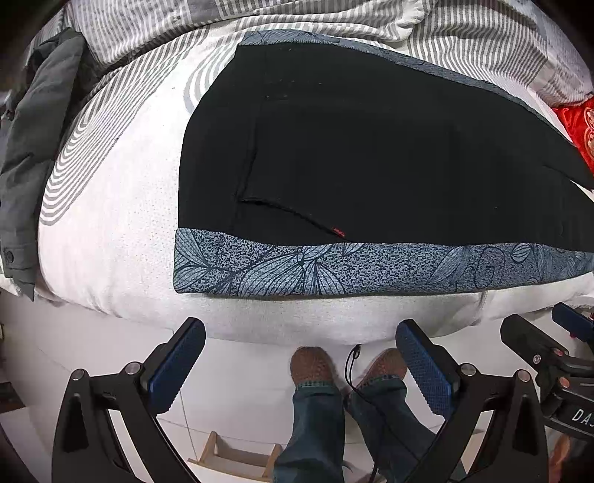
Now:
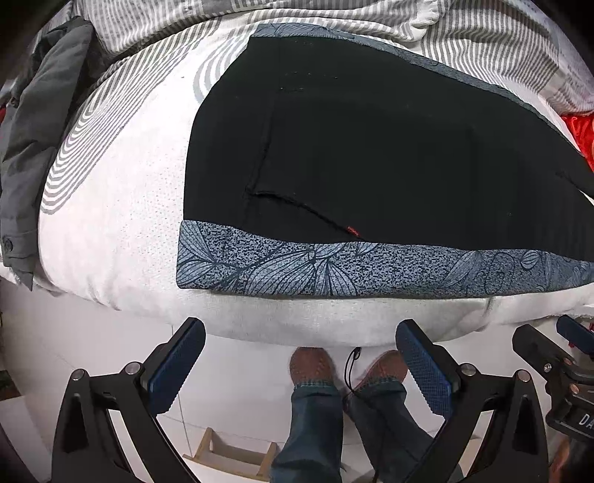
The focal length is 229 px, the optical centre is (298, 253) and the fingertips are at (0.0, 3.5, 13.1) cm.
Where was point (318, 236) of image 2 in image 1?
[306, 238]
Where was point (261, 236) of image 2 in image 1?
[251, 240]
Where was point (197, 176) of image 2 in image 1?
[189, 185]
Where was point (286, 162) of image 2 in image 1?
[272, 169]
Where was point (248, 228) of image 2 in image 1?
[238, 233]
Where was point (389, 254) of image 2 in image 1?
[375, 253]
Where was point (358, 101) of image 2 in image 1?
[342, 106]
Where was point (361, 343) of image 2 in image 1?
[355, 340]
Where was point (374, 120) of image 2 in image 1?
[358, 124]
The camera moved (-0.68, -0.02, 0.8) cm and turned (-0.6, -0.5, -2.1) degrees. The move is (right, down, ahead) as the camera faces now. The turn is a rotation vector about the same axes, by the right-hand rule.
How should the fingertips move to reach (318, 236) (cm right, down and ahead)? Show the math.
Same point in image 1: (306, 238)
Lens distortion: small
Corrected for the turn = (306, 238) rotated by (0.6, 0.5, 2.1) degrees = (309, 236)
Shift in x = 309 - 318 = -9 px, too small to triangulate
Depth: about 16.4 cm
Right of the camera = (x - centre x) * depth / focal length = (318 - 298) * 16.4 / 229 = 1.4 cm
Down from the camera = (y - centre y) * depth / focal length = (236 - 253) * 16.4 / 229 = -1.2 cm
Offset = (right, down, depth) - fingertips = (1.4, -1.2, 16.4) - (0.0, 3.5, 13.1) = (1.4, -4.7, 3.3) cm
Between the fingers? no
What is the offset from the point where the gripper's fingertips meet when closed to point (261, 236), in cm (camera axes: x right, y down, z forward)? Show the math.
Same point in image 1: (251, 240)
Lens distortion: small
Corrected for the turn = (251, 240) rotated by (0.6, 0.5, 2.1) degrees = (254, 236)
Shift in x = 254 - 261 = -7 px, too small to triangulate
Depth: about 16.6 cm
Right of the camera = (x - centre x) * depth / focal length = (261 - 298) * 16.6 / 229 = -2.7 cm
Down from the camera = (y - centre y) * depth / focal length = (236 - 253) * 16.6 / 229 = -1.2 cm
Offset = (right, down, depth) - fingertips = (-2.7, -1.2, 16.6) - (0.0, 3.5, 13.1) = (-2.7, -4.7, 3.5) cm
Between the fingers? no
